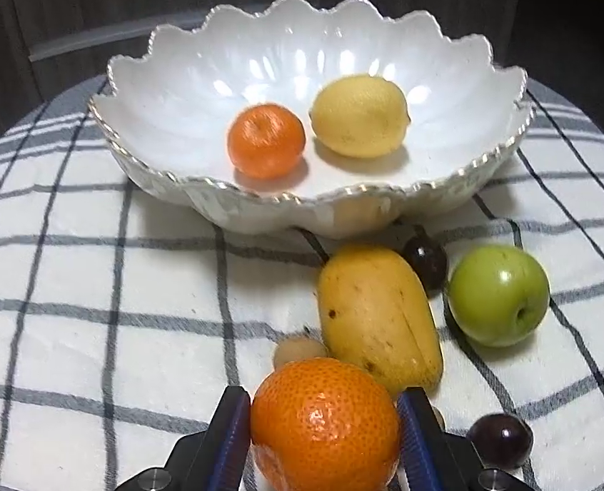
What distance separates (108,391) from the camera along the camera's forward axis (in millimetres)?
180

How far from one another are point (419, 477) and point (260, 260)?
0.17m

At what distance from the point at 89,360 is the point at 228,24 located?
0.30m

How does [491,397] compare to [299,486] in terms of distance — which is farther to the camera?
[491,397]

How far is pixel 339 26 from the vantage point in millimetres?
362

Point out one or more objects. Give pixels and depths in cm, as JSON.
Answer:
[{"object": "bench", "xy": [43, 372], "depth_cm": 18.4}, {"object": "orange", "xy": [326, 432], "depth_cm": 9.8}]

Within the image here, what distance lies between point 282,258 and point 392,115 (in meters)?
0.11

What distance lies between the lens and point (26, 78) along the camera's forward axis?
74.4cm

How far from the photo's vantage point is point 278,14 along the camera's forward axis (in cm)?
35.9

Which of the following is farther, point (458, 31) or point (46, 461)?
point (458, 31)

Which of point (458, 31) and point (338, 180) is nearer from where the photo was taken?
point (338, 180)

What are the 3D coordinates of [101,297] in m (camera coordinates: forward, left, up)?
(0.218, 0.108, -0.026)

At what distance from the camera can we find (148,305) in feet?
0.70

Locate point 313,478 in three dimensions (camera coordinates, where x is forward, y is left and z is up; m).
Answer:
(0.095, -0.002, -0.056)

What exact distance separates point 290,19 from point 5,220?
0.947ft

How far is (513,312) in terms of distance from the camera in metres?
0.17

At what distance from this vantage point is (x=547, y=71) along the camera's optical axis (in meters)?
0.68

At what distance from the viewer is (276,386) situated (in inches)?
4.32
